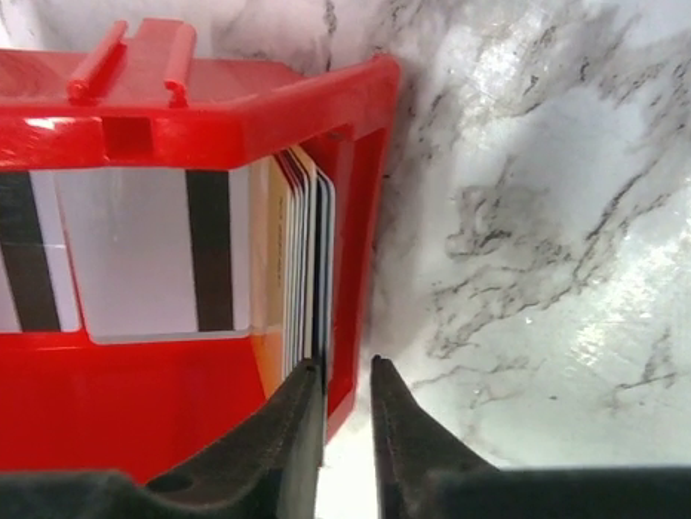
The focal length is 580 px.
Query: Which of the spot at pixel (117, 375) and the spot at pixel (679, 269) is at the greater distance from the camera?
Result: the spot at pixel (117, 375)
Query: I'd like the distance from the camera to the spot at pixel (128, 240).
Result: roughly 18.3 cm
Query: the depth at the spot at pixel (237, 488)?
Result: roughly 7.1 cm
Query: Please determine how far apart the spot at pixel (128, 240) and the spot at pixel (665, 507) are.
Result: roughly 17.5 cm
